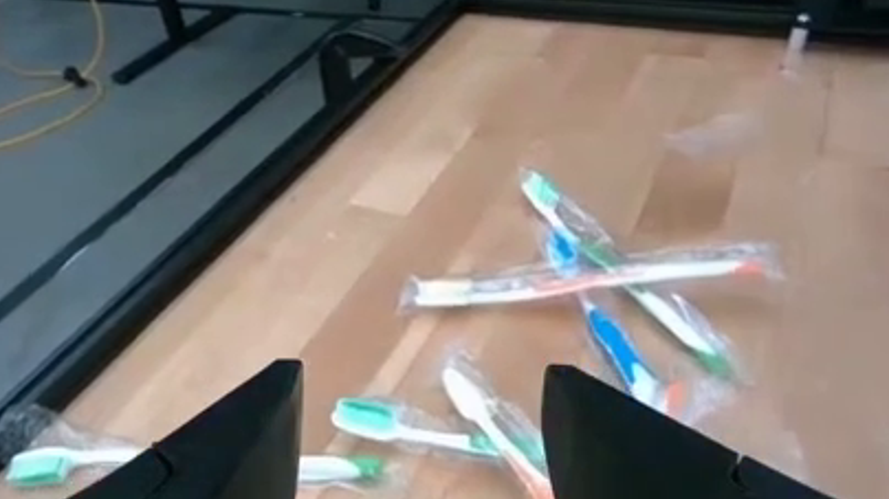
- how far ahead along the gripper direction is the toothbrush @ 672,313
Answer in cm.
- 25.6 cm
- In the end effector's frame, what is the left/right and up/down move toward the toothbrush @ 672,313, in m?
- right by 0.160 m / down by 0.098 m
